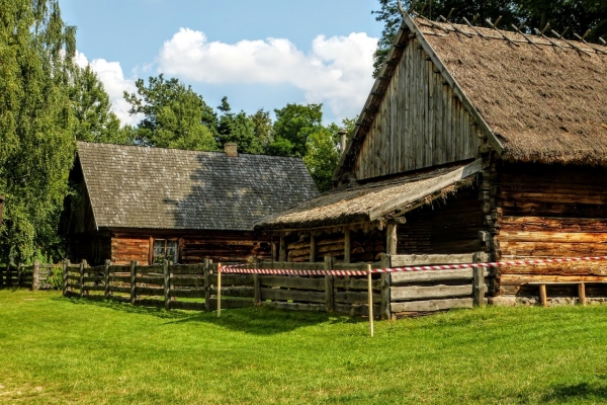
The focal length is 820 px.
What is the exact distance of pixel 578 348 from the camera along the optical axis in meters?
11.5

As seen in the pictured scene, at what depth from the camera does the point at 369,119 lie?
2417 centimetres

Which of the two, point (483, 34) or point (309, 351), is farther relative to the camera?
point (483, 34)

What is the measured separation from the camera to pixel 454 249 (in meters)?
20.0

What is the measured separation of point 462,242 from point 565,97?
454 cm

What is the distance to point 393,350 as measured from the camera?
13039 millimetres

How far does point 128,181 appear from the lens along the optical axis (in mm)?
34062

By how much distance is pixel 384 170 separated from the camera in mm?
23266

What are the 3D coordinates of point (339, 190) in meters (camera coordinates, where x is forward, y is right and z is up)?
(24.52, 1.07, 0.35)

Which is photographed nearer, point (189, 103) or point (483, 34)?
point (483, 34)

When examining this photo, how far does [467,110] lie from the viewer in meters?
19.5

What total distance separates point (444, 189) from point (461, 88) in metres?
3.04

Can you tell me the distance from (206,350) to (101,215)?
19.0 m

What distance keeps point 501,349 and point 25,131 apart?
25123 millimetres

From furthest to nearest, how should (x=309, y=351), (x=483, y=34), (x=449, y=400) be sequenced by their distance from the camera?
(x=483, y=34) → (x=309, y=351) → (x=449, y=400)

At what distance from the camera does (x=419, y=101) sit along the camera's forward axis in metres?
21.8

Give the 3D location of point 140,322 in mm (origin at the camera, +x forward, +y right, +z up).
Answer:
(18844, -3755, -2755)

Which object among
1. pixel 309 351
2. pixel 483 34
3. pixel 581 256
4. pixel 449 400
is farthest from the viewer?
pixel 483 34

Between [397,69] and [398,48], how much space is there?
61cm

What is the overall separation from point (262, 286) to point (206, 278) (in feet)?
5.52

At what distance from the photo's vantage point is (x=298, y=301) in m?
18.9

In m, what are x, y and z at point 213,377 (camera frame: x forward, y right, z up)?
(11.30, -1.23, -2.41)

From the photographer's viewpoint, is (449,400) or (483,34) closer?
(449,400)
